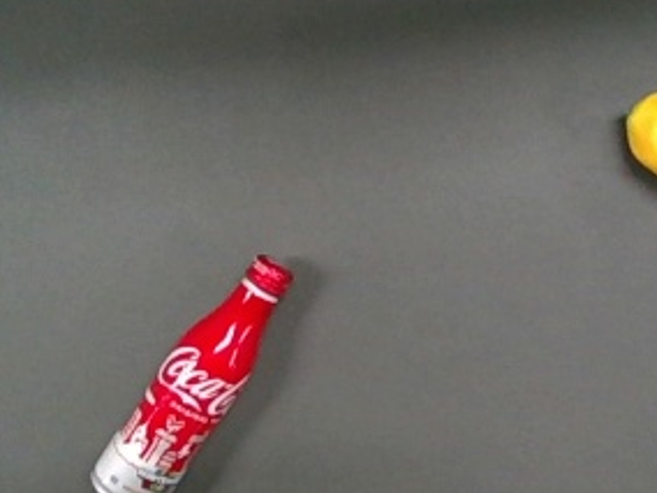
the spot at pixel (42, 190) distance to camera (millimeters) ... 643
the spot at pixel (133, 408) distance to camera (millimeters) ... 641
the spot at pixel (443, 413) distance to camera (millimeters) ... 610
